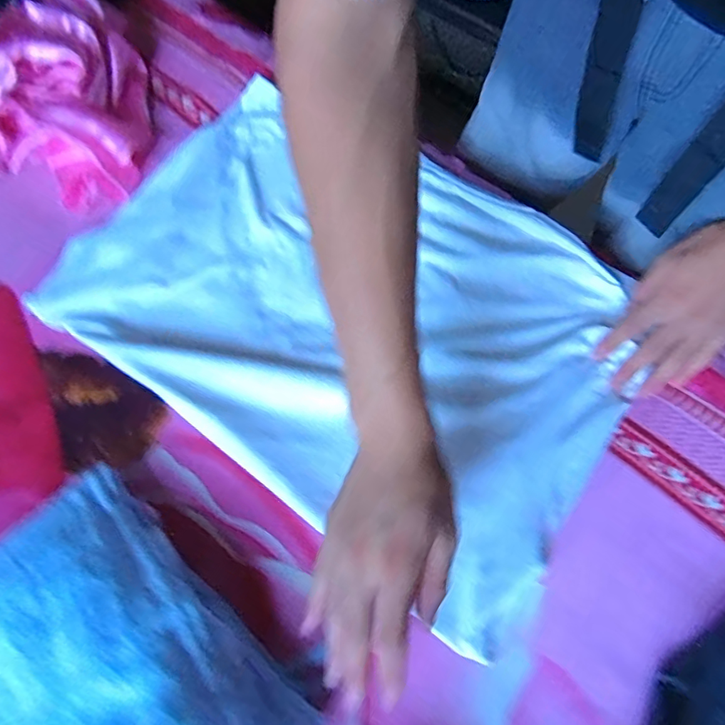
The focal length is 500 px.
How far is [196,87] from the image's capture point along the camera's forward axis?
61.8 cm

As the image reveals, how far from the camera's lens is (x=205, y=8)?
69.1 centimetres

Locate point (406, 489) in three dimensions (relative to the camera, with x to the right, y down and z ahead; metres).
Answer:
(0.028, 0.078, 0.306)

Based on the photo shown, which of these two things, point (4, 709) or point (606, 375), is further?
point (606, 375)

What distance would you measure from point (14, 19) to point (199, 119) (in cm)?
20.6

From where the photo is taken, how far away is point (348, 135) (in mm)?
244

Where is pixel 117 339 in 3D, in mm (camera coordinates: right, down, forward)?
(-236, -23, 487)

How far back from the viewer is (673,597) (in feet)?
1.248

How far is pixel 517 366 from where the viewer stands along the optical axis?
1.489 ft

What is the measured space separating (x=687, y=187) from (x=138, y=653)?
0.560 m

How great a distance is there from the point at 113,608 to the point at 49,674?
1.99 inches

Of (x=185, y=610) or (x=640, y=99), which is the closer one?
(x=185, y=610)

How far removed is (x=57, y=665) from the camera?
1.103 ft

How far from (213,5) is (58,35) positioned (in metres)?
0.236

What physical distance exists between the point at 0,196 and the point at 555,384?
65.0cm

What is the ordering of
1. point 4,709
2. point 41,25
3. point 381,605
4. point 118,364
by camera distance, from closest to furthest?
point 381,605, point 4,709, point 118,364, point 41,25

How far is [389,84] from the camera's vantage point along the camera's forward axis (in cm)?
24.4

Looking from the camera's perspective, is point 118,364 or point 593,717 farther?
point 118,364

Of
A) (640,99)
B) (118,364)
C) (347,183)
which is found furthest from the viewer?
(118,364)

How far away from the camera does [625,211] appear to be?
1.635ft

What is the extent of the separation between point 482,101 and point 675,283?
0.992 ft

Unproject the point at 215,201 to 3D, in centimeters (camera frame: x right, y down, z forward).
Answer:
(-16.1, -17.6, 54.7)

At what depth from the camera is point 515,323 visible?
1.545 feet
